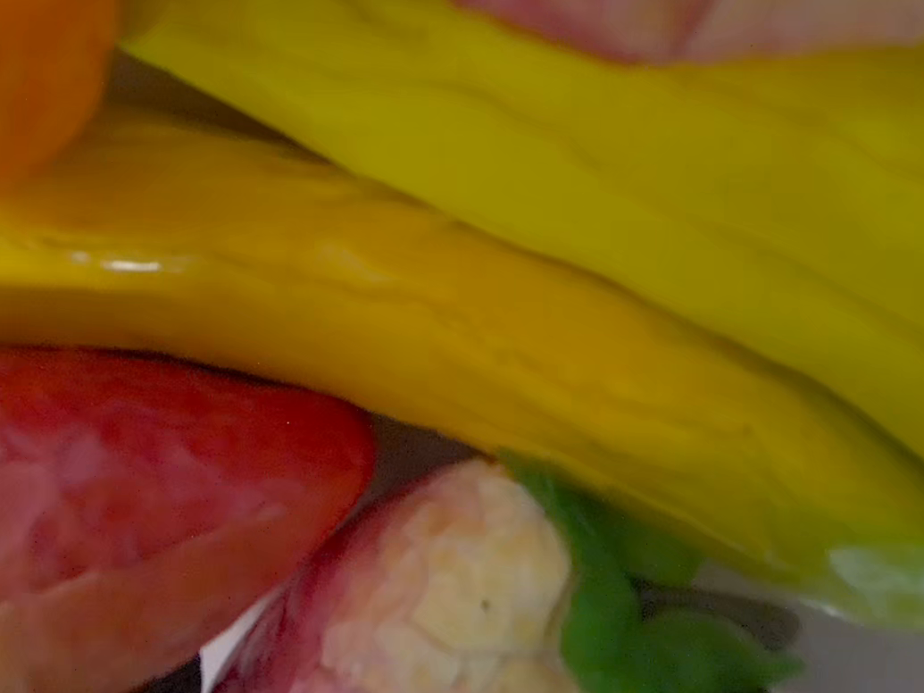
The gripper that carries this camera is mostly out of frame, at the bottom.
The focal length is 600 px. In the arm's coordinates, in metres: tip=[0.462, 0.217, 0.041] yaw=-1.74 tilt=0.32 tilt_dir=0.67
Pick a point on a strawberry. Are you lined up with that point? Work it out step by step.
Strawberry: at (434, 608)
Spot straight below the gripper: (413, 655)
Offset right in the picture ~ 0.007 m
Offset up in the picture ~ 0.024 m
Picture right, in the arm's axes = (cos(yaw), sin(yaw)) = (cos(-1.74), sin(-1.74)) = (-0.168, -0.986)
Picture up, in the arm's axes = (-sin(yaw), cos(yaw)) = (0.986, -0.168)
Move = offset right * picture right + offset up * picture up = 0.007 * (-0.168, -0.986) + 0.024 * (0.986, -0.168) = (0.022, -0.011) m
Goal = tip + move = (0.462, 0.217) + (0.022, -0.011) = (0.484, 0.206) m
Distance to move = sqrt(0.022**2 + (-0.011)**2) = 0.025 m
Lined up (within 0.02 m)? 0.025 >= 0.02, so no
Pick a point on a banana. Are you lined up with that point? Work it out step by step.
Banana: at (378, 312)
Spot straight below the gripper: (413, 655)
Offset right in the picture ~ 0.001 m
Offset up in the picture ~ 0.056 m
Picture right, in the arm's axes = (cos(yaw), sin(yaw)) = (cos(-1.74), sin(-1.74)) = (-0.168, -0.986)
Picture up, in the arm's axes = (-sin(yaw), cos(yaw)) = (0.986, -0.168)
Move = offset right * picture right + offset up * picture up = 0.001 * (-0.168, -0.986) + 0.056 * (0.986, -0.168) = (0.055, -0.010) m
Goal = tip + move = (0.462, 0.217) + (0.055, -0.010) = (0.517, 0.207) m
Distance to move = sqrt(0.055**2 + (-0.010)**2) = 0.056 m
Lined up (within 0.02 m)? 0.056 >= 0.02, so no
